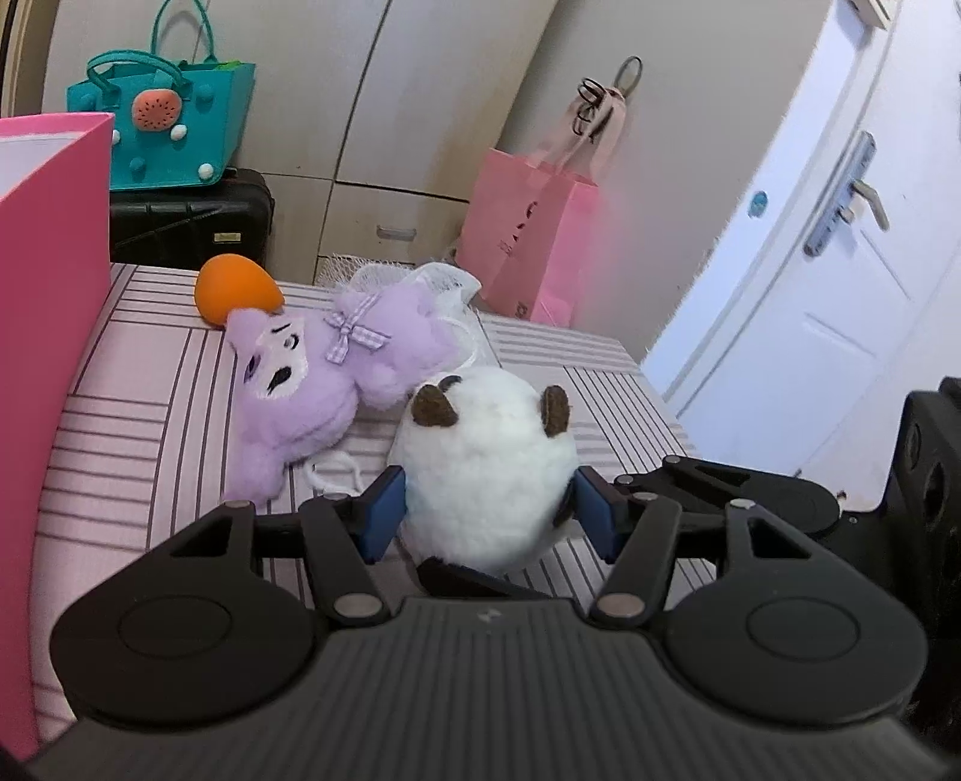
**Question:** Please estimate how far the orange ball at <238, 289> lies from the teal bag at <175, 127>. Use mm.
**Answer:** 552 mm

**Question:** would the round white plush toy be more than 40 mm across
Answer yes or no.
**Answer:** Yes.

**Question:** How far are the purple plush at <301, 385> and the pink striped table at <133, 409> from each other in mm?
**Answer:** That's roughly 94 mm.

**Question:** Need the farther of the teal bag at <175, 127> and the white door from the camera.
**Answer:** The white door is the farther one.

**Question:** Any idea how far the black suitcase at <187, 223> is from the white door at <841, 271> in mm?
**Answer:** approx 1090 mm

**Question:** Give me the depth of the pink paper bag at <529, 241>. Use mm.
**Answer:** 704 mm, roughly.

